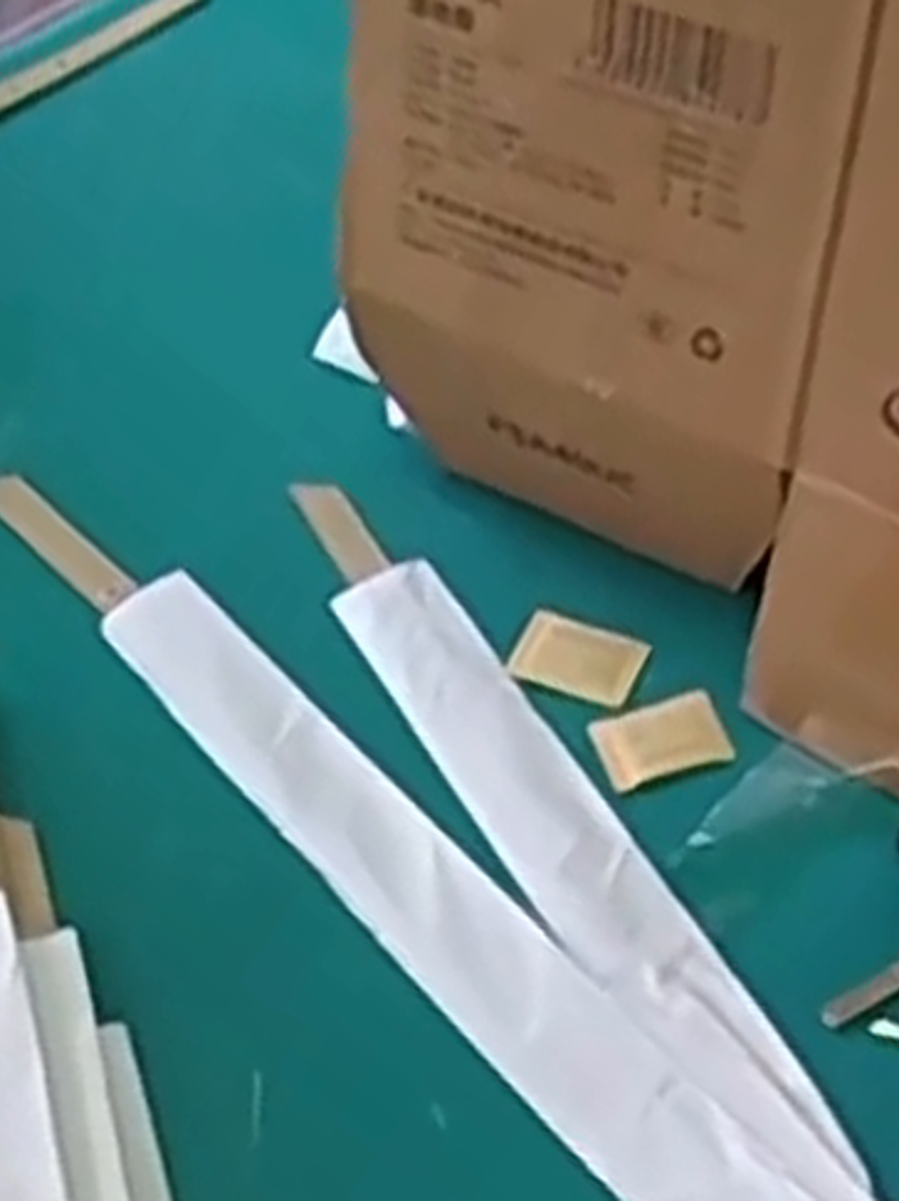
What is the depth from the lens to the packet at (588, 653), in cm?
77.2
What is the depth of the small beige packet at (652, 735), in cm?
73.8
